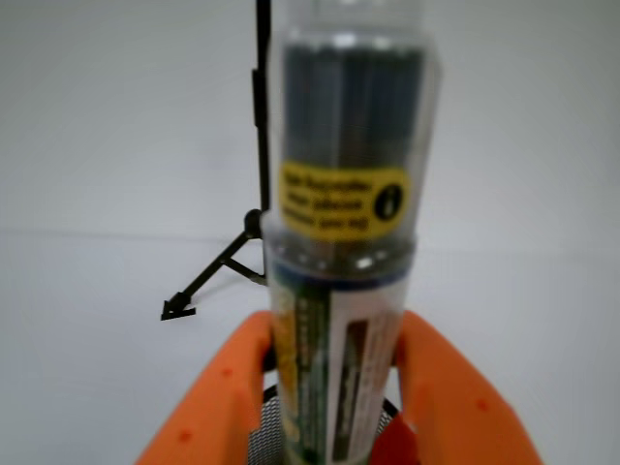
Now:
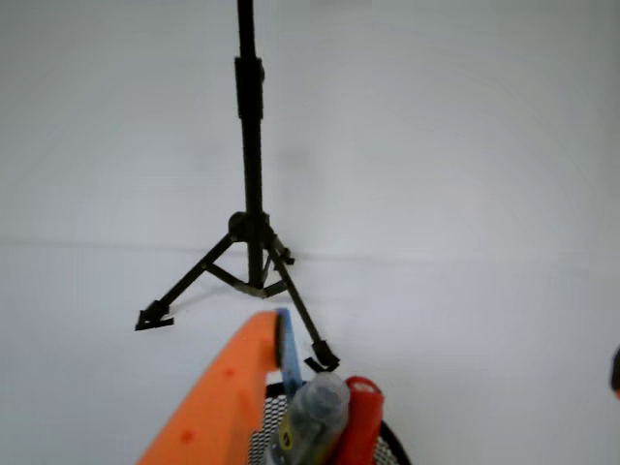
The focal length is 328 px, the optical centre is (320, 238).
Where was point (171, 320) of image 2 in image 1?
[193, 310]
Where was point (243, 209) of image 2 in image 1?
[258, 207]
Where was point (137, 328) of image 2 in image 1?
[162, 318]
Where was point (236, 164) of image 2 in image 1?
[250, 161]
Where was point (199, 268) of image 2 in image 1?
[217, 263]
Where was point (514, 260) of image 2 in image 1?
[518, 252]
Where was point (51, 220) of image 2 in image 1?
[76, 213]
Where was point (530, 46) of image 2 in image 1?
[539, 43]
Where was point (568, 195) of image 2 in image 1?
[572, 189]
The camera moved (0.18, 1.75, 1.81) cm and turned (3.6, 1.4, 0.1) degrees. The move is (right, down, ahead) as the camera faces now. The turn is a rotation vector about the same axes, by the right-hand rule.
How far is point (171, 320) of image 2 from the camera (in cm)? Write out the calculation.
Match in image 1: (193, 310)
Lens distortion: small
Without the rotation = (193, 310) rotated by (-3.6, -1.4, -0.1) degrees = (182, 333)
Disparity in y = 333 - 320 = 13 px
Pixels from centre = 333 - 238 = 95 px
Depth = (focal length × move down - pixels from centre × move ahead) / disparity = (328 × 1.75 - 95 × 1.81) / 13 = (574 - 171.95) / 13 = 402.05 / 13 = 30.9 cm
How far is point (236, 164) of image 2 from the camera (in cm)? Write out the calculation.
Match in image 1: (250, 161)
Lens distortion: small
Without the rotation = (250, 161) rotated by (-3.6, -1.4, -0.1) degrees = (242, 182)
Disparity in y = 182 - 164 = 18 px
Pixels from centre = 182 - 238 = -56 px
Depth = (focal length × move down - pixels from centre × move ahead) / disparity = (328 × 1.75 - (-56) × 1.81) / 18 = (574 - (-101.36)) / 18 = 675.36 / 18 = 37.5 cm
